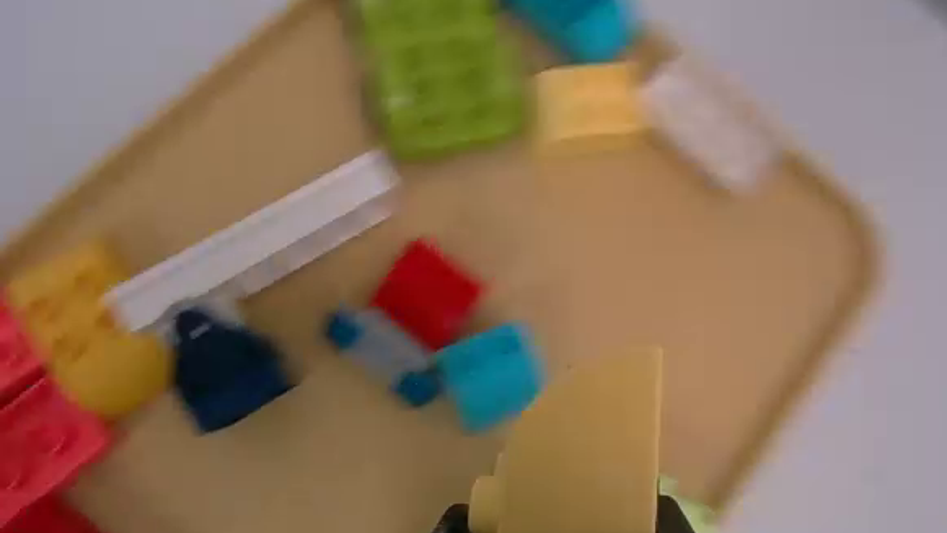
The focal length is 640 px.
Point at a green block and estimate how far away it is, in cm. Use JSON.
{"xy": [444, 82], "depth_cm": 25.2}
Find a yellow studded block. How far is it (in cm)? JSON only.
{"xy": [110, 370], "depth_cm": 21.4}
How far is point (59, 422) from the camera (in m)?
0.215
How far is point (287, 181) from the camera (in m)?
0.256
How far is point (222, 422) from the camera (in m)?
0.207
